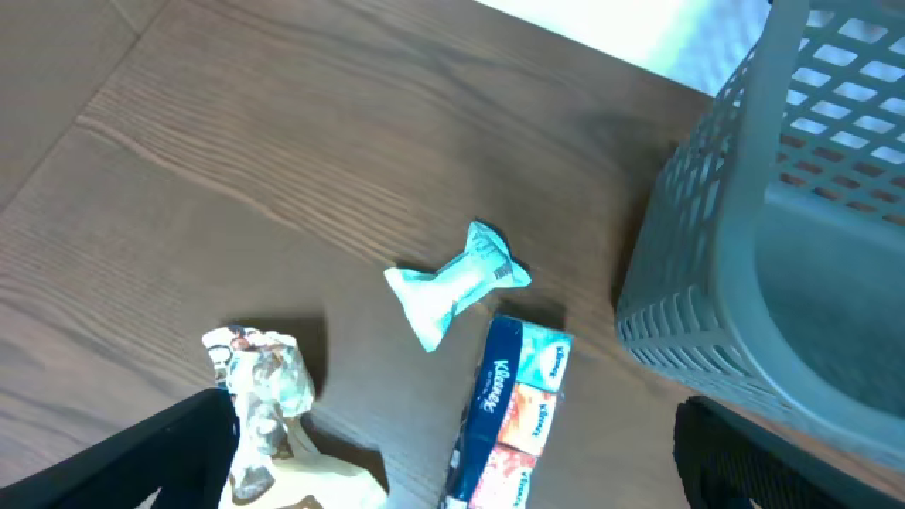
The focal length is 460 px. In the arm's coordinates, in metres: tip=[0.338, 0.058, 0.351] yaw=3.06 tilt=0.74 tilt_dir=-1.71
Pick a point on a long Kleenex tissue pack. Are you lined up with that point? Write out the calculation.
Long Kleenex tissue pack: at (512, 410)
Where the gripper would land if lowered straight down: (432, 396)
Error right in the image ~ 0.066 m
Error up in the image ~ -0.010 m
Image right, in the arm's axes = (cos(yaw), sin(yaw)) = (cos(3.06), sin(3.06)) = (-0.997, 0.082)
Image up, in the arm's axes = (-sin(yaw), cos(yaw)) = (-0.082, -0.997)
Move = error right * image right + error up * image up = 0.066 * (-0.997, 0.082) + (-0.010) * (-0.082, -0.997) = (-0.065, 0.015) m
New position = tip + move = (0.338, 0.058) + (-0.065, 0.015) = (0.273, 0.073) m
Length of the move = sqrt((-0.065)**2 + 0.015**2) = 0.067 m
Lined up (within 0.02 m)? 0.067 >= 0.02, so no
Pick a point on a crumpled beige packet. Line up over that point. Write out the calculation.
Crumpled beige packet: at (262, 396)
Where the gripper would land if lowered straight down: (432, 396)
Error right in the image ~ -0.145 m
Error up in the image ~ -0.002 m
Image right, in the arm's axes = (cos(yaw), sin(yaw)) = (cos(3.06), sin(3.06)) = (-0.997, 0.082)
Image up, in the arm's axes = (-sin(yaw), cos(yaw)) = (-0.082, -0.997)
Move = error right * image right + error up * image up = -0.145 * (-0.997, 0.082) + (-0.002) * (-0.082, -0.997) = (0.145, -0.010) m
New position = tip + move = (0.338, 0.058) + (0.145, -0.010) = (0.483, 0.048) m
Length of the move = sqrt(0.145**2 + (-0.010)**2) = 0.145 m
Already lined up (within 0.02 m)? 0.145 >= 0.02, so no
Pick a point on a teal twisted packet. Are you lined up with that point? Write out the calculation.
Teal twisted packet: at (456, 283)
Where the gripper would land if lowered straight down: (432, 396)
Error right in the image ~ 0.018 m
Error up in the image ~ 0.102 m
Image right, in the arm's axes = (cos(yaw), sin(yaw)) = (cos(3.06), sin(3.06)) = (-0.997, 0.082)
Image up, in the arm's axes = (-sin(yaw), cos(yaw)) = (-0.082, -0.997)
Move = error right * image right + error up * image up = 0.018 * (-0.997, 0.082) + 0.102 * (-0.082, -0.997) = (-0.026, -0.100) m
New position = tip + move = (0.338, 0.058) + (-0.026, -0.100) = (0.312, -0.042) m
Length of the move = sqrt((-0.026)**2 + (-0.100)**2) = 0.103 m
Lined up (within 0.02 m)? 0.103 >= 0.02, so no
